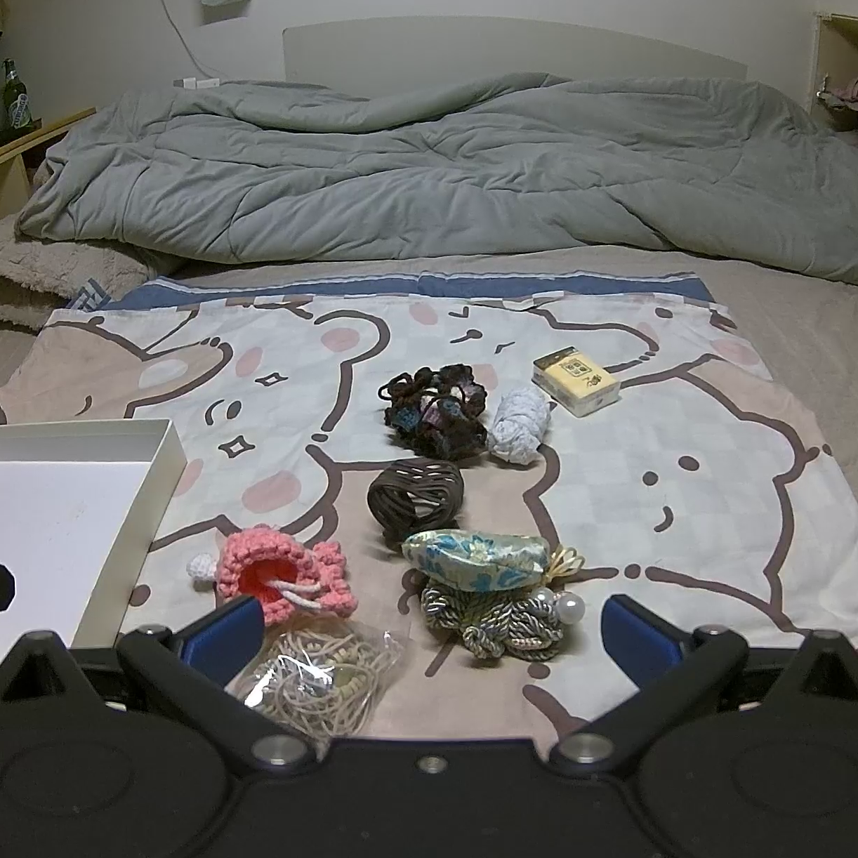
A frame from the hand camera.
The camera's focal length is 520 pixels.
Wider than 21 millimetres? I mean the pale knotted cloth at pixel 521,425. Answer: yes
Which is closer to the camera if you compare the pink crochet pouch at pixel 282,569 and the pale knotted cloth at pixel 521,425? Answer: the pink crochet pouch
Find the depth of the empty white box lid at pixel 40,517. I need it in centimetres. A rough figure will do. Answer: approx. 39 centimetres
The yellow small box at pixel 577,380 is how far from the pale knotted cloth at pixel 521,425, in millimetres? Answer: approx. 95 millimetres
